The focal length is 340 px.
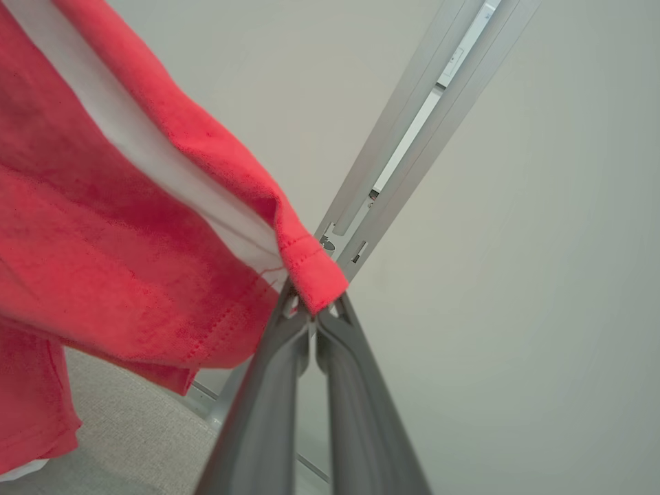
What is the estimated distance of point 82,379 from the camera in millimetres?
266

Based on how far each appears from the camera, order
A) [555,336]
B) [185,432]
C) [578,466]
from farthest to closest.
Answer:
[578,466]
[555,336]
[185,432]

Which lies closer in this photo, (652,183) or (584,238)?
(652,183)

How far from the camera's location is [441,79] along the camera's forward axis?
0.37 m

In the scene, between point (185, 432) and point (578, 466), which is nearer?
point (185, 432)

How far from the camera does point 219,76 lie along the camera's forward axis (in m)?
0.42

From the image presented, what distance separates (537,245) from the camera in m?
0.41

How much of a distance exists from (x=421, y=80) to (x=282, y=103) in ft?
0.54

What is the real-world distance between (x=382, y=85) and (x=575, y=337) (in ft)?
1.27

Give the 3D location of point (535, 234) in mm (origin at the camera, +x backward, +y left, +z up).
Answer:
(-408, -235, 15)

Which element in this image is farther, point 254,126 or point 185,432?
point 254,126

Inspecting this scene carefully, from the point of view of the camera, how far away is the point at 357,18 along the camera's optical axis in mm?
362

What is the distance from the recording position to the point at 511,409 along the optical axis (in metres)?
0.50

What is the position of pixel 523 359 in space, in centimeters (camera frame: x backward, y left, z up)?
(-46.7, -25.5, -14.9)

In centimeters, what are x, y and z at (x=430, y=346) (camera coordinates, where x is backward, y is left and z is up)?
(-49.5, -14.2, -14.1)

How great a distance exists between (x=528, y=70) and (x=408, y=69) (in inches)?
4.56

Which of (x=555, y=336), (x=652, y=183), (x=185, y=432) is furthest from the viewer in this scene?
(x=555, y=336)

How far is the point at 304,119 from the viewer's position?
0.42m

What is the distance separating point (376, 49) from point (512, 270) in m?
0.30

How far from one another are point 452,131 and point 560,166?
0.12 m

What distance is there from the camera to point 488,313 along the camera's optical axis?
457mm

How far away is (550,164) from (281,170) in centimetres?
30.8

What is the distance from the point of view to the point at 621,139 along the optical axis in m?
0.35
